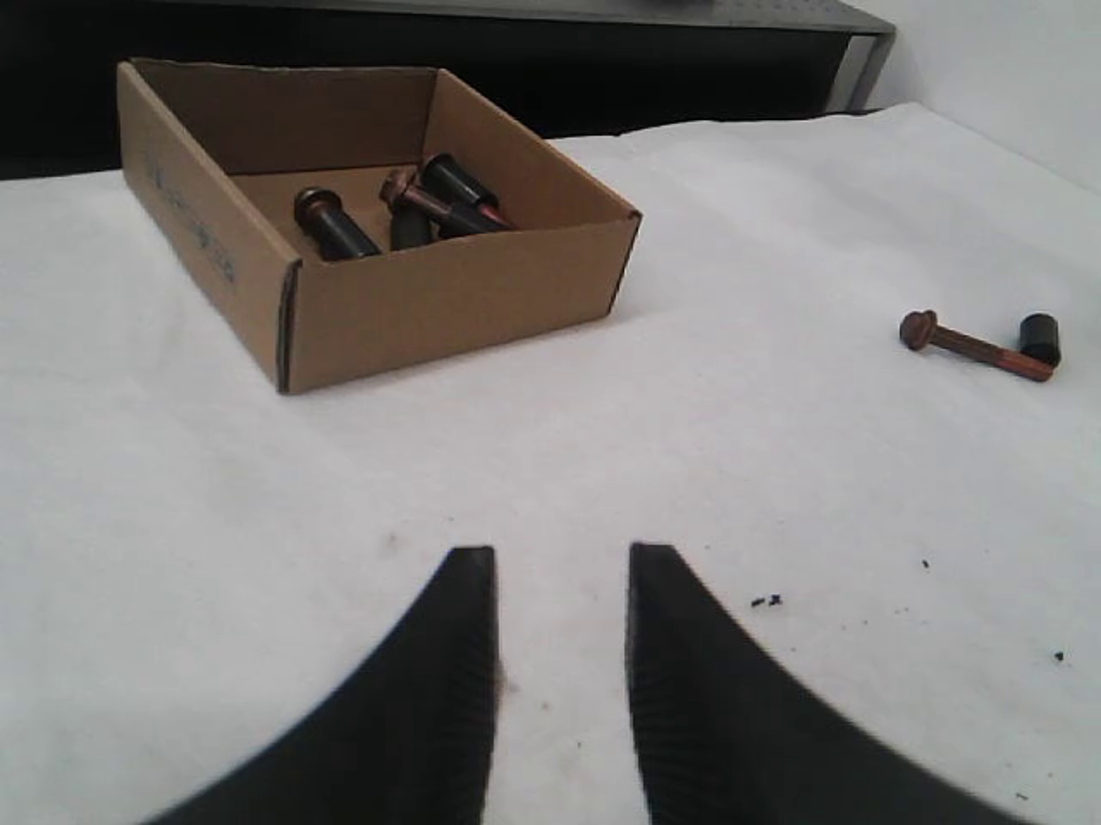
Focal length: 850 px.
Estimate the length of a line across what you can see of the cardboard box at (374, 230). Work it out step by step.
True size ≈ 18.2 cm
Endpoints: (159, 224), (632, 239)
Apparent size = √((632 − 159)² + (239 − 224)²) = 473 px
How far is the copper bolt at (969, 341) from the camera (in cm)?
40.6
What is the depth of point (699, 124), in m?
0.602
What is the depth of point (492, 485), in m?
0.269
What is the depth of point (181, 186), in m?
0.305
